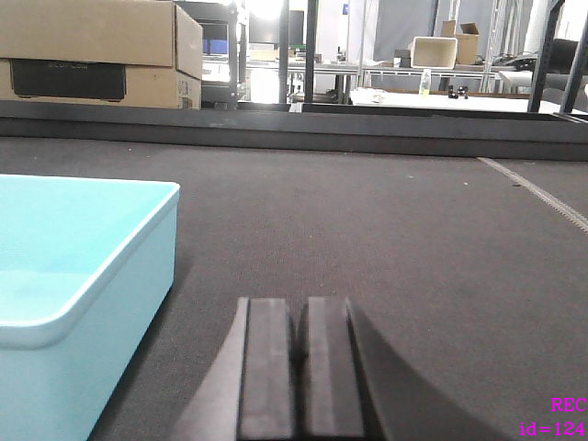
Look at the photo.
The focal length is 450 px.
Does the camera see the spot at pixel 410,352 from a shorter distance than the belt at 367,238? yes
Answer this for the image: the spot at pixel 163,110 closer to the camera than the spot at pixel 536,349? no
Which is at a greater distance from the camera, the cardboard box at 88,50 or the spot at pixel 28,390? the cardboard box at 88,50
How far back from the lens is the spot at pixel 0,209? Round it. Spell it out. forty-three centimetres
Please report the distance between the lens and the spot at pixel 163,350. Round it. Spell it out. thirty-five centimetres
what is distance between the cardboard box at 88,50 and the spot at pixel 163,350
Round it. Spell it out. eighty-one centimetres
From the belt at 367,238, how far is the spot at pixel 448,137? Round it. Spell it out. fifty-one centimetres
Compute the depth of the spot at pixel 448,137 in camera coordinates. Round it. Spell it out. ninety-seven centimetres
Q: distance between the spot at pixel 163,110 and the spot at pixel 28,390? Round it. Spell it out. eighty centimetres
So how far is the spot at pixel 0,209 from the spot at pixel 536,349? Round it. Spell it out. forty-nine centimetres
